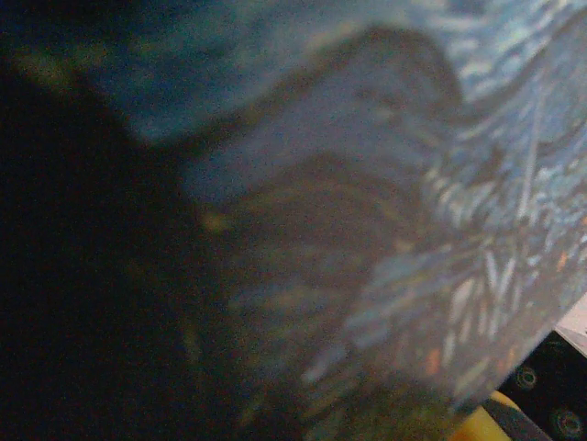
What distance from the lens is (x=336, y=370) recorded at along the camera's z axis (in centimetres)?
3.0

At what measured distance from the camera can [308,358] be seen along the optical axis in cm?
2.9

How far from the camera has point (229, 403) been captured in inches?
1.07

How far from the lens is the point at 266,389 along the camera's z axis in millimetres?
28

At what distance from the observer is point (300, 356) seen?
29 mm

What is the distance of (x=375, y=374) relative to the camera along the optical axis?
3.3 centimetres
